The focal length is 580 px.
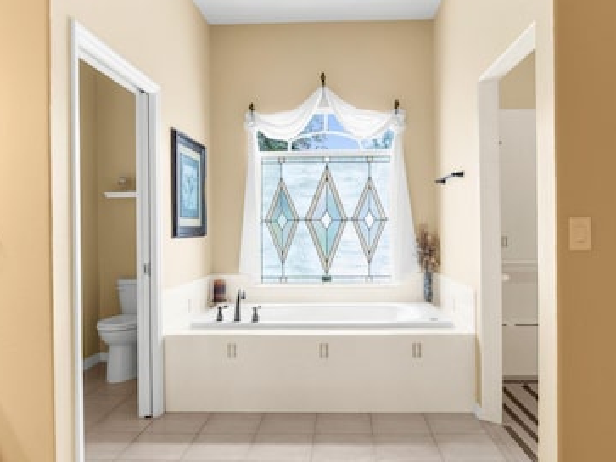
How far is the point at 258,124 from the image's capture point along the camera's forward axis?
4.89 meters

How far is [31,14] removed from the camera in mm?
2313

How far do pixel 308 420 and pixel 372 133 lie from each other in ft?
7.97

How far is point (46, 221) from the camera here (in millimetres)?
2315

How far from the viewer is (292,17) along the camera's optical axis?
4.75 metres

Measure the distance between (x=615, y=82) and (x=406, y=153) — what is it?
106 inches

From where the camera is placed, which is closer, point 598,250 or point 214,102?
point 598,250

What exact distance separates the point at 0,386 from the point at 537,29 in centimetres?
261

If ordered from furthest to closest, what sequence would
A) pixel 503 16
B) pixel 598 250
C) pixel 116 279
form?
pixel 116 279, pixel 503 16, pixel 598 250

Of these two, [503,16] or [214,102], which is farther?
[214,102]

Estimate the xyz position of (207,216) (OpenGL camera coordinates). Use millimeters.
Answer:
(-819, 119, -4780)

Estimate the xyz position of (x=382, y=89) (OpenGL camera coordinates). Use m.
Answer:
(0.63, 1.19, -4.86)

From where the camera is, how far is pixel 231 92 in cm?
494

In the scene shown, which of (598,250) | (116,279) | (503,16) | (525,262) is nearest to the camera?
(598,250)

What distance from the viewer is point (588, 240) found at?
220 cm

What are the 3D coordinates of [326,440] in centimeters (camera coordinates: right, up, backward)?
(10, -114, -318)

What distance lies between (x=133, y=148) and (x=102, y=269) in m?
1.12

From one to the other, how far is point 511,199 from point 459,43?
1.27 metres

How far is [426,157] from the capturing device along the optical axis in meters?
4.85

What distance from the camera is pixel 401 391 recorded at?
3.64 metres

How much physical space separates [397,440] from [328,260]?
204cm

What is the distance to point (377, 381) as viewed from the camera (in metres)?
3.65

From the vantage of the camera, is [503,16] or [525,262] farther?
[525,262]
